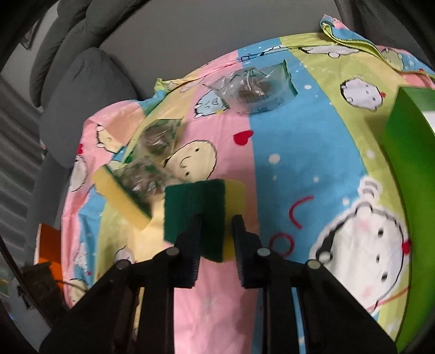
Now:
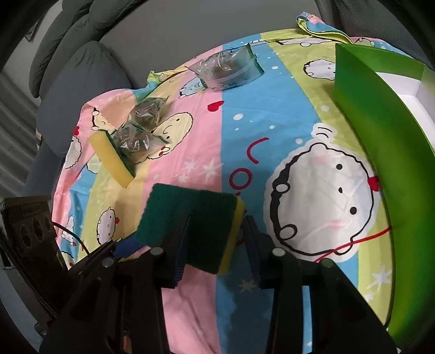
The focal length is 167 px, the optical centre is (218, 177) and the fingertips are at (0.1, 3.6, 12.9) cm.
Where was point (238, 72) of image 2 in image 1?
[272, 96]
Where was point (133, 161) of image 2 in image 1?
[148, 201]
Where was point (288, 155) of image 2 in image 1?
[334, 219]
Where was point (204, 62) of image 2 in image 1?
[229, 81]
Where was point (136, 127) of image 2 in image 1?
[148, 166]
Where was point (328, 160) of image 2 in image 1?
[371, 226]
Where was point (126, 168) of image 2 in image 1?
[140, 210]
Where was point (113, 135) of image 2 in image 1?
[122, 171]
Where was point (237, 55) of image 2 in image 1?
[272, 77]
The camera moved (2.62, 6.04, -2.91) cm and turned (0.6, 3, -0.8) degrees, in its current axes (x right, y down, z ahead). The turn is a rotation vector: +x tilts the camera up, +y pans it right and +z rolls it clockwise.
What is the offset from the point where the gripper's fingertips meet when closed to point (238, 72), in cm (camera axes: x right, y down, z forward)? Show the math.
Match in image 1: (272, 96)
Lens distortion: too large to triangulate
Depth ≈ 20.9 cm
Right of the camera ≈ 2.9 cm
Down from the camera ≈ -15.5 cm
From the fingertips = (right, down, depth) − fingertips = (2.9, -15.5, 20.9) − (0.1, 3.6, 12.9) = (2.8, -19.1, 8.0) cm
Would closing now pinch that exact spot? no
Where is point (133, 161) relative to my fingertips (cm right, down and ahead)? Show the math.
Match in image 1: (148, 201)
Lens distortion: too large to triangulate
Depth ≈ 23.9 cm
Right of the camera ≈ -13.6 cm
Down from the camera ≈ -2.5 cm
From the fingertips = (right, down, depth) − fingertips = (-13.6, -2.5, 23.9) − (0.1, 3.6, 12.9) = (-13.7, -6.1, 11.0) cm
Would closing now pinch that exact spot? no
